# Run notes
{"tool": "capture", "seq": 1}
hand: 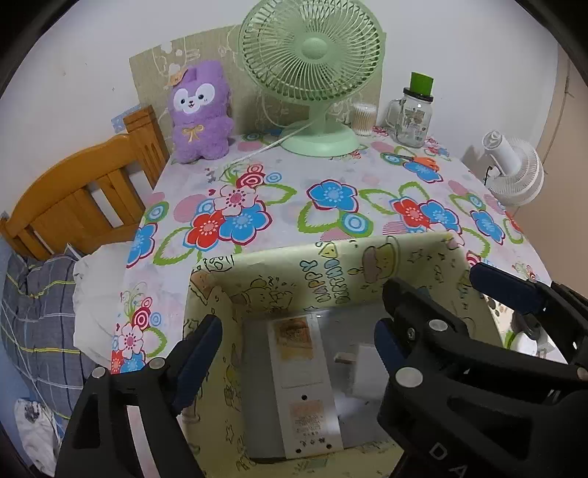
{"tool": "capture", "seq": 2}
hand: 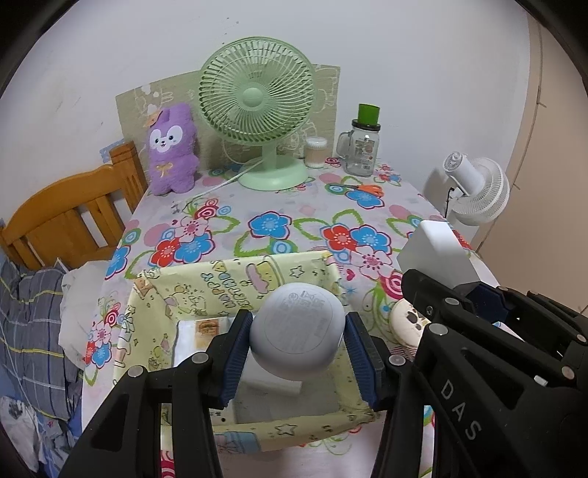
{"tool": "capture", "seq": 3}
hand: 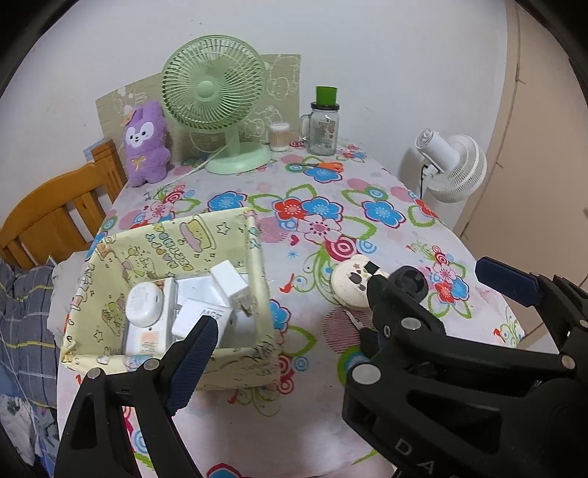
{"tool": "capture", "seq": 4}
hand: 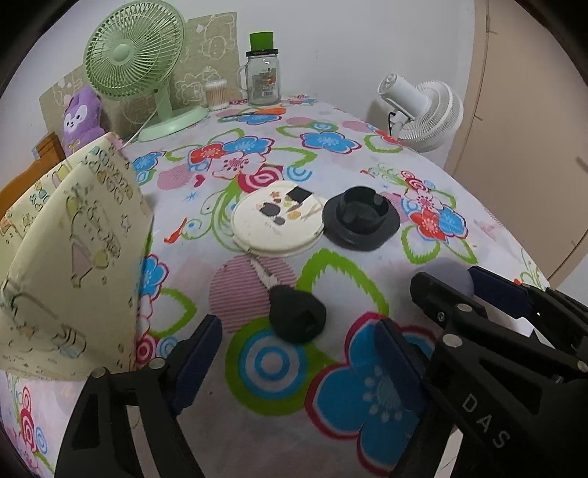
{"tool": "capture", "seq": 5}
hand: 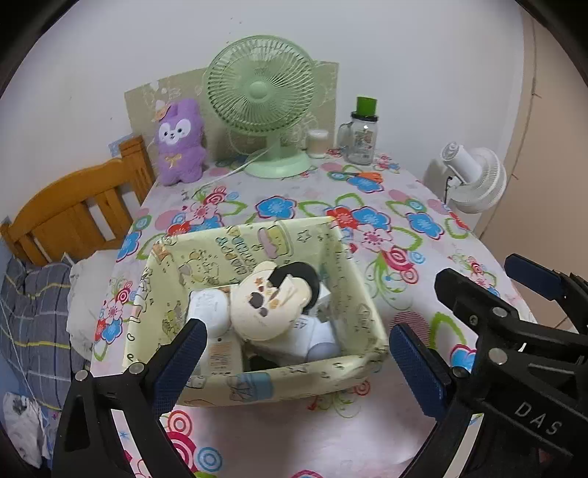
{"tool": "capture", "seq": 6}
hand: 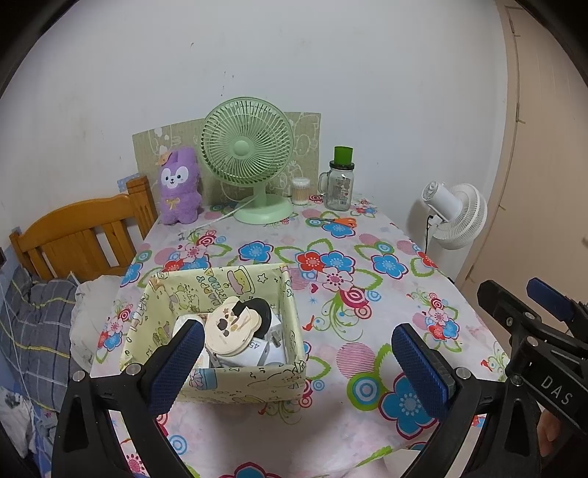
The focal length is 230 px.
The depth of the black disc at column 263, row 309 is 27.7 cm.
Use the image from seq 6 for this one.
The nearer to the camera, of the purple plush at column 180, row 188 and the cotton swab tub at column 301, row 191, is the purple plush.
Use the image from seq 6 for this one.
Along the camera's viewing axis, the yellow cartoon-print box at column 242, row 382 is 17.5 cm out.
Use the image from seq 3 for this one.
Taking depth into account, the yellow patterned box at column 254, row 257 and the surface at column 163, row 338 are 13.2 cm apart.
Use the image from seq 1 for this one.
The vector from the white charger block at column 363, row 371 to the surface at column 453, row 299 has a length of 8.9 cm.
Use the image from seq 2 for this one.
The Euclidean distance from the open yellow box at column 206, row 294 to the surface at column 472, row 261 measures 45.2 cm.
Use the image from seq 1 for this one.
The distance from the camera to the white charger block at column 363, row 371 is 14.9 cm.
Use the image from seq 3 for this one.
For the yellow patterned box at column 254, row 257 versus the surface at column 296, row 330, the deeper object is the surface at column 296, row 330.
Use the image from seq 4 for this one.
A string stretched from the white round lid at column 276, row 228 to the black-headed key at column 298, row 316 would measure 6.7 cm.
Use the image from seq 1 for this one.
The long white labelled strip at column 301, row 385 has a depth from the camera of 15.2 cm.
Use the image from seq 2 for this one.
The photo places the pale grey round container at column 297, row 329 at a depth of 10.2 cm.
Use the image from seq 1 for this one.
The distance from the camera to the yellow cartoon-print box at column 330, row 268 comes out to 15.5 cm.
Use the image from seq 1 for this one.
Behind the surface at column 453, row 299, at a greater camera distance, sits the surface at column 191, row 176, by 23.7 cm.
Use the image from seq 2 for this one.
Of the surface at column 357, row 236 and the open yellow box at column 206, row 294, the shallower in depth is the open yellow box at column 206, row 294.
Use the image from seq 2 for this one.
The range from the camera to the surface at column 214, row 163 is 56.0 cm.
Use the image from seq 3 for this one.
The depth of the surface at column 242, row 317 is 23.7 cm.
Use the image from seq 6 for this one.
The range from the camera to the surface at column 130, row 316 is 32.4 cm.
